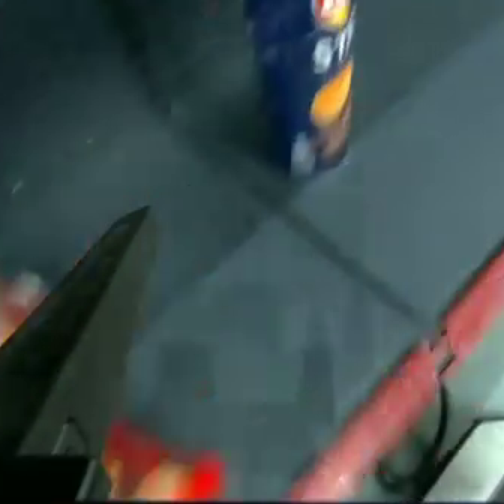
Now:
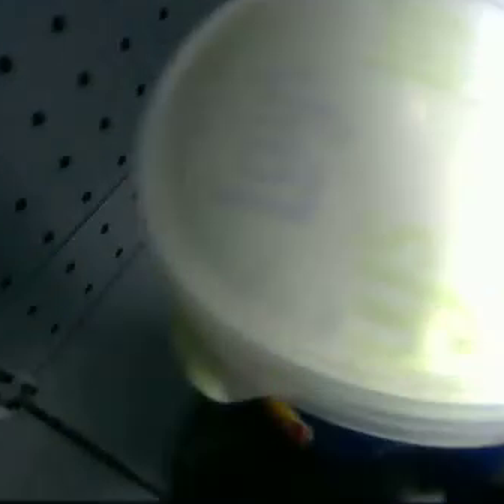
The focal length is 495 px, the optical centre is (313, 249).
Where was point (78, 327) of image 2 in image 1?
[197, 79]
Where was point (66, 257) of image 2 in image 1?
[201, 27]
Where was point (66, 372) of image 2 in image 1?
[187, 98]
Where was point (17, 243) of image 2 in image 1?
[181, 2]
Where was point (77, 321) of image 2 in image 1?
[197, 74]
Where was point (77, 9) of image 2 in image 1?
out of view
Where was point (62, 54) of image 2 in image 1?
out of view
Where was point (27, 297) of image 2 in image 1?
[178, 40]
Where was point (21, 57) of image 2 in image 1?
out of view
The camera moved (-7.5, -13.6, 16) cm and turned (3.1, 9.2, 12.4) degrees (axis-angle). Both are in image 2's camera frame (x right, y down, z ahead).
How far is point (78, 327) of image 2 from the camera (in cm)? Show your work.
Same point in image 1: (197, 79)
Lens distortion: small
Corrected for the turn = (197, 79) rotated by (-3.1, -9.2, -12.4) degrees = (79, 138)
Disparity in y = 138 − 327 = -189 px
Pixels from centre = 138 − 249 = -111 px
Depth = (focal length × move down − pixels from centre × move ahead) / disparity = (495 × (-13.6) − (-111) × 16) / (-189) = (-6732 − (-1776)) / (-189) = -4956 / (-189) = 26.2 cm
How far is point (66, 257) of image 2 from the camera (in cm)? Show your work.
Same point in image 1: (201, 27)
Lens distortion: small
Corrected for the turn = (201, 27) rotated by (-3.1, -9.2, -12.4) degrees = (73, 85)
Disparity in y = 85 − 257 = -172 px
Pixels from centre = 85 − 249 = -164 px
Depth = (focal length × move down − pixels from centre × move ahead) / disparity = (495 × (-13.6) − (-164) × 16) / (-172) = (-6732 − (-2624)) / (-172) = -4108 / (-172) = 23.9 cm
